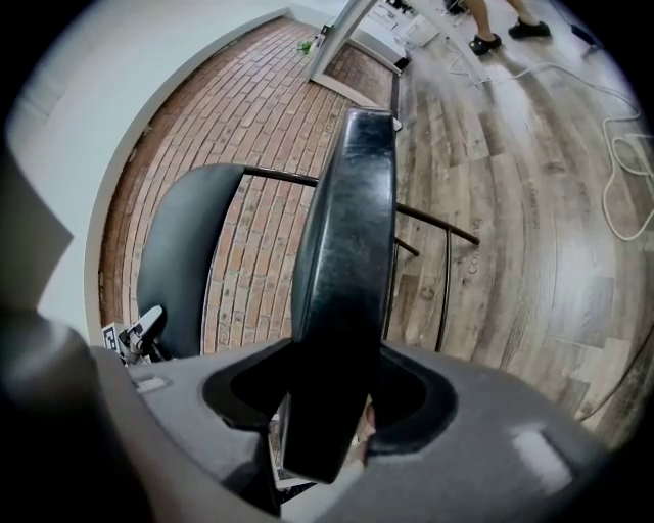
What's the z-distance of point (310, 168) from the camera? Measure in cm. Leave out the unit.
70.4
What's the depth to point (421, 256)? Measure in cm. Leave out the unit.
63.3
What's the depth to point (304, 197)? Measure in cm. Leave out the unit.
70.3
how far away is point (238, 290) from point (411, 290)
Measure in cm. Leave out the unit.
75.6
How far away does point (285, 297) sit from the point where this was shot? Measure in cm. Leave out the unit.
69.7
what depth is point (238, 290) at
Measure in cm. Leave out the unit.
61.0
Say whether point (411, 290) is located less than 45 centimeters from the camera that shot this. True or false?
False.
